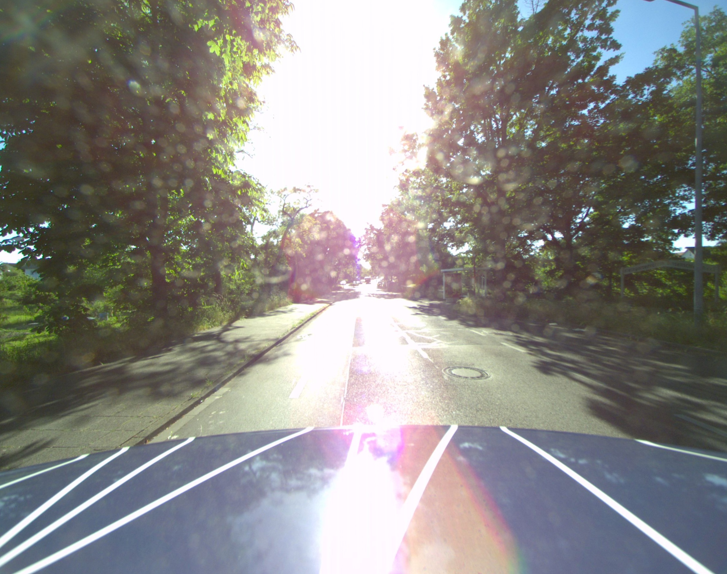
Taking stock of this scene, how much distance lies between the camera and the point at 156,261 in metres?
9.06

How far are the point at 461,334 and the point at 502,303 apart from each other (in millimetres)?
5735

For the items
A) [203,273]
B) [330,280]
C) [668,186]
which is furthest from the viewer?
[330,280]

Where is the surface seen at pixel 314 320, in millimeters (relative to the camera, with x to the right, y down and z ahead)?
(-2264, 1552, 12788)

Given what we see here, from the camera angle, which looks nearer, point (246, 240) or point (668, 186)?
point (246, 240)

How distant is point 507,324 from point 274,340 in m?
8.50

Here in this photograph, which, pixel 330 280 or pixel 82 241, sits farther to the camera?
pixel 330 280

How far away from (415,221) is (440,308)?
13.9 meters

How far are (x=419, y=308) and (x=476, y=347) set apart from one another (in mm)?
10752

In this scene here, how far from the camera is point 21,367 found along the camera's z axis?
14.9 feet

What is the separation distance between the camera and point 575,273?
21.7 m

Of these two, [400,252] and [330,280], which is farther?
[330,280]

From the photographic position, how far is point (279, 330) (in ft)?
32.0

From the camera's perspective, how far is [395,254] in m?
44.4

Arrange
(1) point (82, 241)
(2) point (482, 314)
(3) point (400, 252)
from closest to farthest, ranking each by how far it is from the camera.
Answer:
(1) point (82, 241), (2) point (482, 314), (3) point (400, 252)

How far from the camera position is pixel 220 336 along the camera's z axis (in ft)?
28.3

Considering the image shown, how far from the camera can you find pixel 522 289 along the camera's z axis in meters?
28.9

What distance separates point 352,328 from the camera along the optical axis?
10337 millimetres

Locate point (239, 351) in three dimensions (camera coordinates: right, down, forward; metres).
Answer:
(-3.04, 1.58, 6.81)

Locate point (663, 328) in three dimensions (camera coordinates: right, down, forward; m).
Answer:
(7.06, 0.98, 6.68)

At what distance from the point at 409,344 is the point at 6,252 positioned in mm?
10088

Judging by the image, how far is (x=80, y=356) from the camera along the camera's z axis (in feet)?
17.3

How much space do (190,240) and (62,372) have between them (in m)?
7.08
